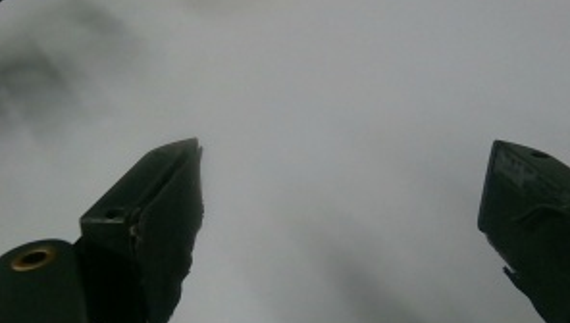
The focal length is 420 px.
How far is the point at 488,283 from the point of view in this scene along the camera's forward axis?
15.1 cm

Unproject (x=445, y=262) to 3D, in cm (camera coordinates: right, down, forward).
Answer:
(6.2, 3.9, 16.1)

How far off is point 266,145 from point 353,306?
0.318ft

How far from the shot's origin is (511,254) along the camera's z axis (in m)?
0.087

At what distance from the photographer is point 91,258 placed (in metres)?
0.070

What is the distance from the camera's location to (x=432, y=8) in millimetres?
246

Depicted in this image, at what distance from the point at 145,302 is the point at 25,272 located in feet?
0.061

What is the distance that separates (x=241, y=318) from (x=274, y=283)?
0.019 meters

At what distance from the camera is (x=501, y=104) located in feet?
0.630

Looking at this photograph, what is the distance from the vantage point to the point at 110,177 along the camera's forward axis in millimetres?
249

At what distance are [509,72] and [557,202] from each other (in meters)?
0.151

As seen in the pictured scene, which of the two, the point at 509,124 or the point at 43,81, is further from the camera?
the point at 43,81

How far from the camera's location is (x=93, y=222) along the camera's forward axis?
2.67 inches

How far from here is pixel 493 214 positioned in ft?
0.305

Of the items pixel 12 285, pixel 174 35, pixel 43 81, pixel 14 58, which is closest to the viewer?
pixel 12 285

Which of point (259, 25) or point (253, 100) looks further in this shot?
point (259, 25)

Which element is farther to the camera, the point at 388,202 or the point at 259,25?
the point at 259,25

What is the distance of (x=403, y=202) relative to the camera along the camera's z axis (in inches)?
7.11

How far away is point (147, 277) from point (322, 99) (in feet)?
0.573

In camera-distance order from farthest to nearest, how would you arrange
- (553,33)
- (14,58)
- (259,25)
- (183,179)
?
(14,58) > (259,25) > (553,33) > (183,179)

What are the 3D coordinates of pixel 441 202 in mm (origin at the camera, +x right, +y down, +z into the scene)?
(66, 17, 175)

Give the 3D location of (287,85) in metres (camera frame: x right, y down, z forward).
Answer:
(0.002, -0.045, 0.246)
